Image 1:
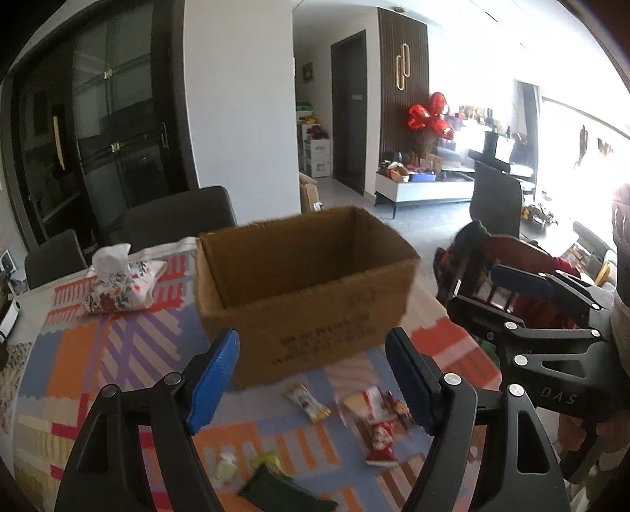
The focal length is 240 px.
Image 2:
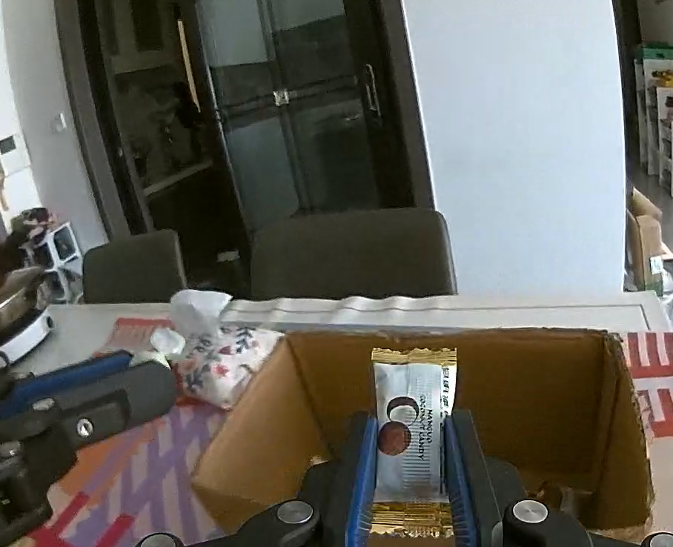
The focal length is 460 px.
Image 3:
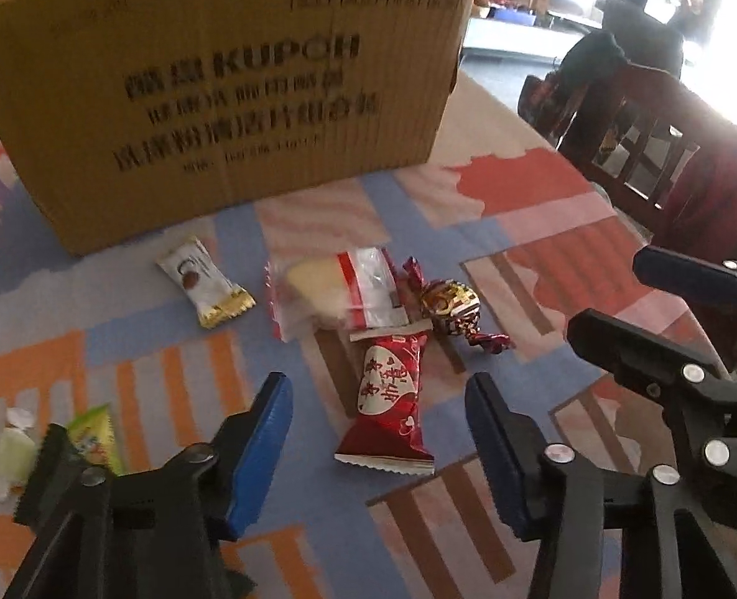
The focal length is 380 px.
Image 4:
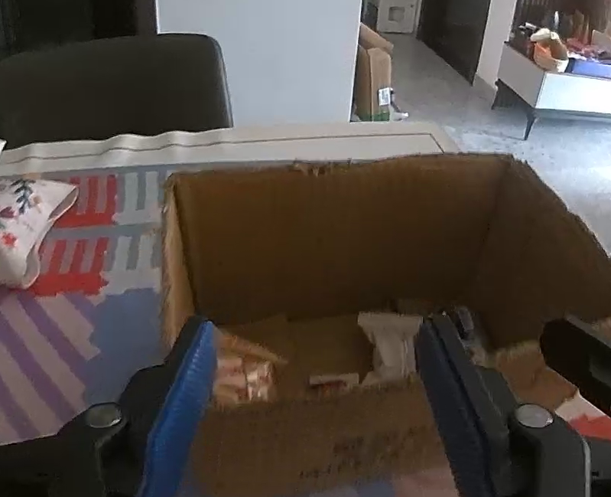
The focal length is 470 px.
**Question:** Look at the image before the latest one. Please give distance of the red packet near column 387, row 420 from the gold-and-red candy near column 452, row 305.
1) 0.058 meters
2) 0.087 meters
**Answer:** 1

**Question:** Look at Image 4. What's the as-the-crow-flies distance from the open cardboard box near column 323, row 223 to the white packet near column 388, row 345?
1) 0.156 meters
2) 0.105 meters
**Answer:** 2

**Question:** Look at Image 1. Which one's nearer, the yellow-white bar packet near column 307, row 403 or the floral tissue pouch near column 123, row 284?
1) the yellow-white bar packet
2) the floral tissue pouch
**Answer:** 1

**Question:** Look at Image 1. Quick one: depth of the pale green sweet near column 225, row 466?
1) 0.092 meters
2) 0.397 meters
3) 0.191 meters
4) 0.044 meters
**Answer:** 3

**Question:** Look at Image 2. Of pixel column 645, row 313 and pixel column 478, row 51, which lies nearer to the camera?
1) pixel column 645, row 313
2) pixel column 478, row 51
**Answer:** 1

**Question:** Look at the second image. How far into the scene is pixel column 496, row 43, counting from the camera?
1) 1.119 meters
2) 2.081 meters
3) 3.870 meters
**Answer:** 1

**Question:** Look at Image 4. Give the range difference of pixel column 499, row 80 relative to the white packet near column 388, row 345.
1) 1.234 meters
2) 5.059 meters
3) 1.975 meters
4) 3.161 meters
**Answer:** 3

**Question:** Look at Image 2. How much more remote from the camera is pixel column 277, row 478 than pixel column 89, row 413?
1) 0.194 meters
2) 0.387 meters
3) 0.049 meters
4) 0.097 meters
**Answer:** 1

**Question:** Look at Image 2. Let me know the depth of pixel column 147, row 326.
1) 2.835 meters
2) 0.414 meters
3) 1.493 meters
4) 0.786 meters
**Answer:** 4

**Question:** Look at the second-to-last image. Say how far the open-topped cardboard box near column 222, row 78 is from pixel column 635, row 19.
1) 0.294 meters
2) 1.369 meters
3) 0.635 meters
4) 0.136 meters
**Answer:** 2

